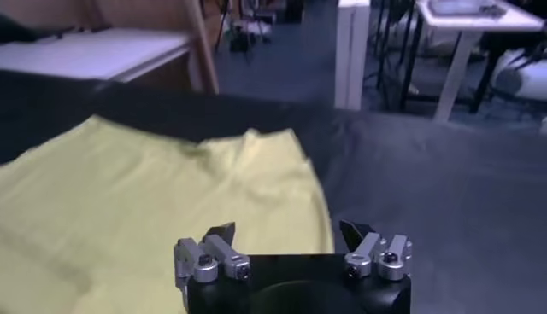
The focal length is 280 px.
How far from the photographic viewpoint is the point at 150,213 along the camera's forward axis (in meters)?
0.40

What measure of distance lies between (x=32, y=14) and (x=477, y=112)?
3.17 metres

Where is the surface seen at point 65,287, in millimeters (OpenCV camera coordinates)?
(-234, 140, 311)

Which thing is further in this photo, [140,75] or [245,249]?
[140,75]

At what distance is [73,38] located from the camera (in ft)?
4.89

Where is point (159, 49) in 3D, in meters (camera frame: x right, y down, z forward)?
(-0.501, -0.491, 1.210)

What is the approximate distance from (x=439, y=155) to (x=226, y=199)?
351 millimetres

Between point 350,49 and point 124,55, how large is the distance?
921mm

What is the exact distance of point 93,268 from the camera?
329 mm

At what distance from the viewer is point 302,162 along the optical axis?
0.47 meters

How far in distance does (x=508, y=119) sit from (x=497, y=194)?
2253mm

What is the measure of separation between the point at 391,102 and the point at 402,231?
219.3 cm

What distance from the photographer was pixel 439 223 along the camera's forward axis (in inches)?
13.84

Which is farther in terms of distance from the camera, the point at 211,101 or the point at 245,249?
the point at 211,101

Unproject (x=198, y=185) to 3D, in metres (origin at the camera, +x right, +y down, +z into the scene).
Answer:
(-0.119, 0.036, 0.439)

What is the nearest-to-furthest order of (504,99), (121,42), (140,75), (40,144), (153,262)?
(153,262) → (40,144) → (140,75) → (121,42) → (504,99)

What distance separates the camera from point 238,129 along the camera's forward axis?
22.55 inches

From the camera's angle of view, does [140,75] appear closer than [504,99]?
Yes

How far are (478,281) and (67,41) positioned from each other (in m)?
1.87

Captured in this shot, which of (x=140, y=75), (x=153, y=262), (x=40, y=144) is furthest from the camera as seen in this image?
(x=140, y=75)

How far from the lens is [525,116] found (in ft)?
6.88

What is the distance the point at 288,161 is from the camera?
1.547 ft

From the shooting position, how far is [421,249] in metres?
0.33
